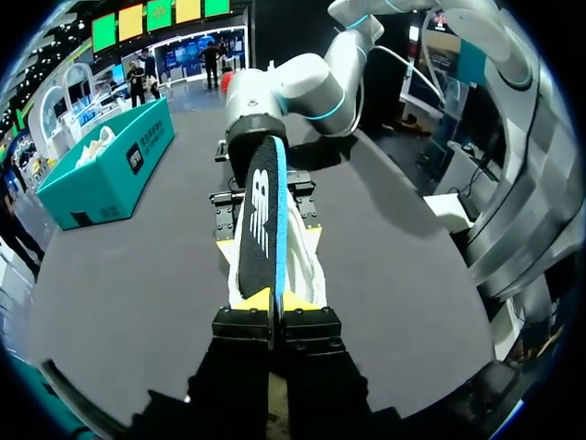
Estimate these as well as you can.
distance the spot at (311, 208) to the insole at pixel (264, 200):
10.5 centimetres.
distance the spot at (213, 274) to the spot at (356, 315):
19.0 centimetres.
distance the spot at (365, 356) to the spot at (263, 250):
17.9 centimetres.
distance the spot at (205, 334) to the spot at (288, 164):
35.1 centimetres.
